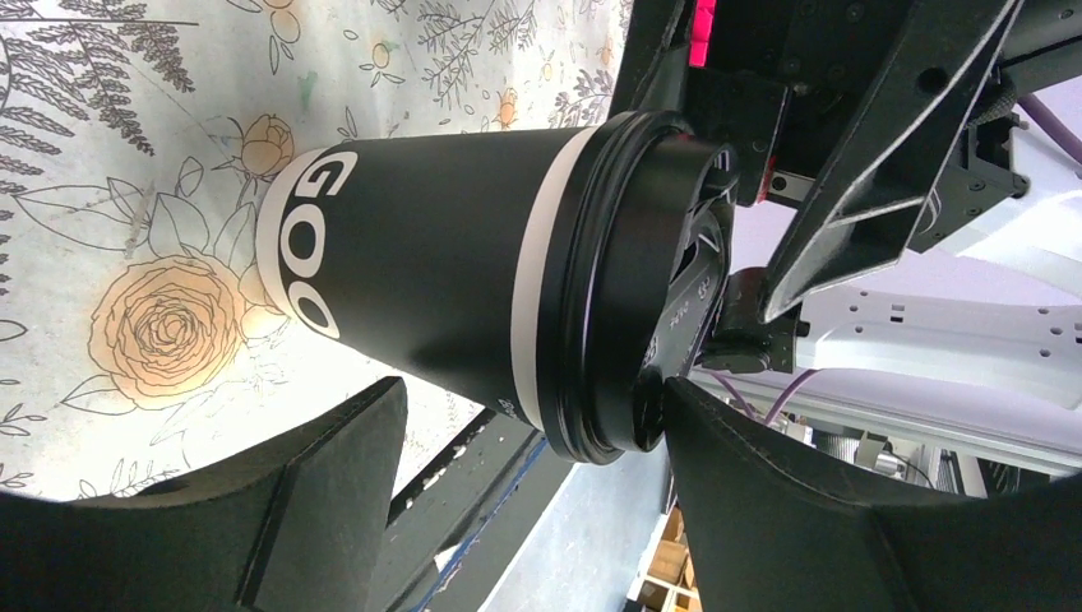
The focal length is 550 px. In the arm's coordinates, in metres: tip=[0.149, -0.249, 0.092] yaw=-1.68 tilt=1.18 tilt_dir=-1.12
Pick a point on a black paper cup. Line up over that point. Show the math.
Black paper cup: at (490, 255)
Going straight down, the gripper lands at: (309, 327)
Error right in the picture ≈ -0.024 m (measured in the arm's xy plane; from this camera angle, the point appears right of the landing spot)
Error up in the picture ≈ 0.041 m
Picture right, in the arm's axes = (cos(yaw), sin(yaw)) = (cos(-1.68), sin(-1.68)) = (-0.109, -0.994)
Picture up, in the arm's axes = (-sin(yaw), cos(yaw)) = (0.994, -0.109)
Move = error right × picture right + error up × picture up = -0.024 × (-0.109, -0.994) + 0.041 × (0.994, -0.109) = (0.043, 0.019) m
Target = tip + move = (0.149, -0.249) + (0.043, 0.019) = (0.192, -0.230) m
Distance to move = √(0.043² + 0.019²) = 0.047 m
Lined up before the move (within 0.02 m)? 0.047 ≥ 0.02, so no
